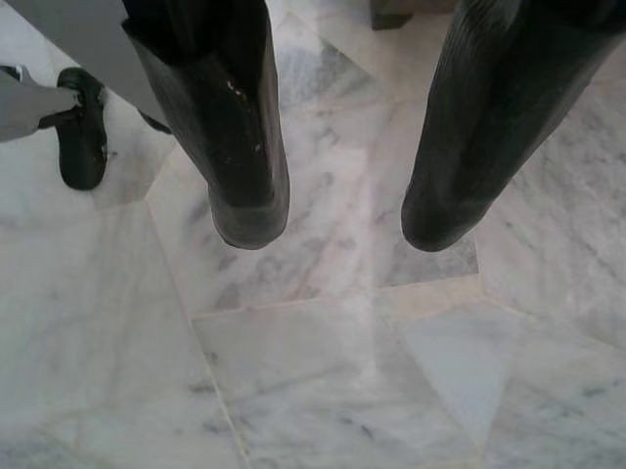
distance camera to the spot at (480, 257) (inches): 26.0
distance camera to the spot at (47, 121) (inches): 19.8
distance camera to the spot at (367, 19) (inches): 25.3
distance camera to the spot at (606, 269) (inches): 26.5
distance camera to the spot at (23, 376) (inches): 25.0
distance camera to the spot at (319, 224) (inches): 25.5
